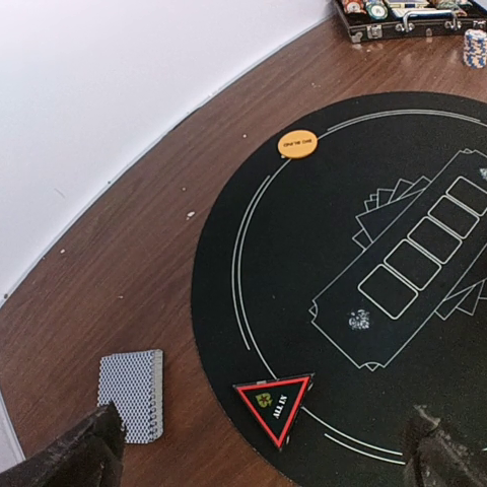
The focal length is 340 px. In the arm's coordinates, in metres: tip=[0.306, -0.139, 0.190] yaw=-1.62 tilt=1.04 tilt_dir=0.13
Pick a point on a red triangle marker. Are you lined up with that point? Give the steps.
Red triangle marker: pixel (273, 401)
Going straight down, the gripper lands at: (326, 443)
Offset right in the picture ~ -0.040 m
Offset up in the picture ~ 0.035 m
Picture right, in the arm's axes = (cos(yaw), sin(yaw)) = (cos(-1.62), sin(-1.62)) = (-0.049, -0.999)
Picture up, in the arm's axes = (-sin(yaw), cos(yaw)) = (0.999, -0.049)
Move = offset right * picture right + offset up * picture up = -0.040 * (-0.049, -0.999) + 0.035 * (0.999, -0.049) = (0.037, 0.038) m
Goal = tip + move = (0.306, -0.139) + (0.037, 0.038) = (0.343, -0.101) m
Distance to move = sqrt(0.037**2 + 0.038**2) = 0.053 m
Lined up (within 0.02 m)? 0.053 >= 0.02, so no
